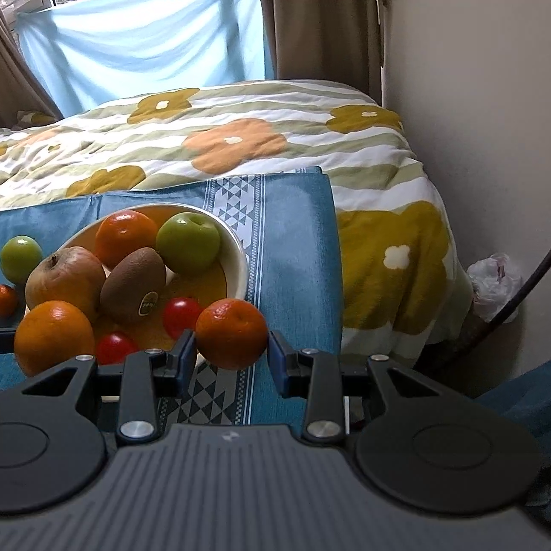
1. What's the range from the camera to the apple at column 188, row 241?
252 millimetres
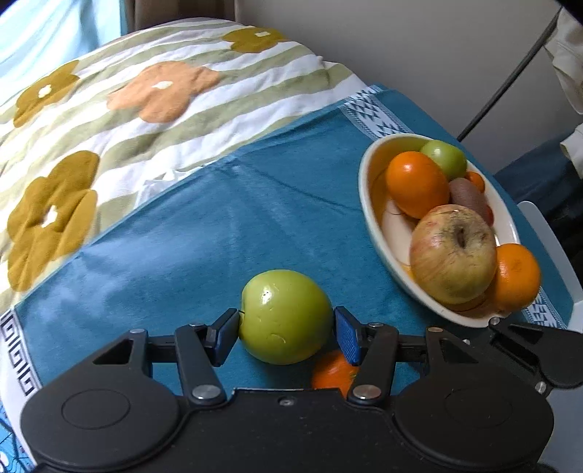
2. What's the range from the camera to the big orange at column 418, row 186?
193 millimetres
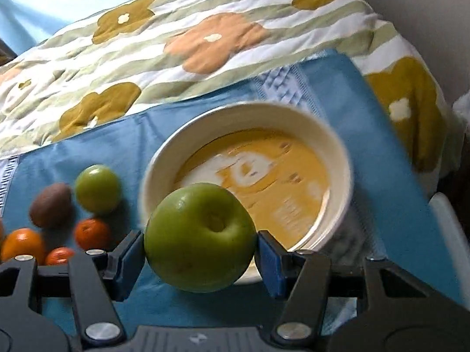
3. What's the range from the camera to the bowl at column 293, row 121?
341 millimetres
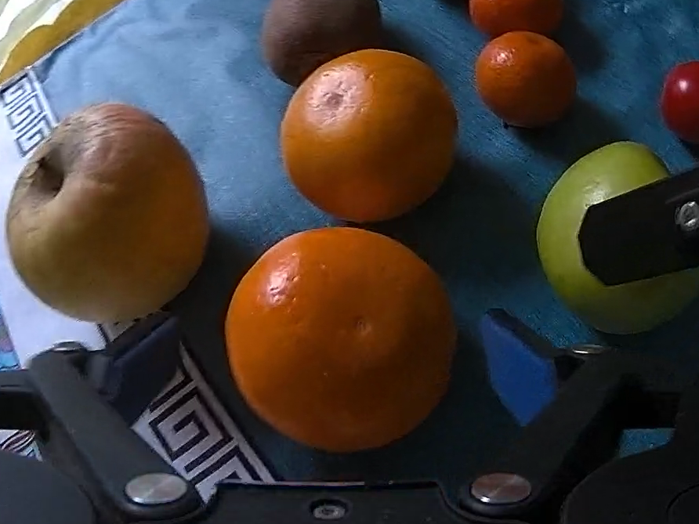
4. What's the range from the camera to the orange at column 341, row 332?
136 millimetres
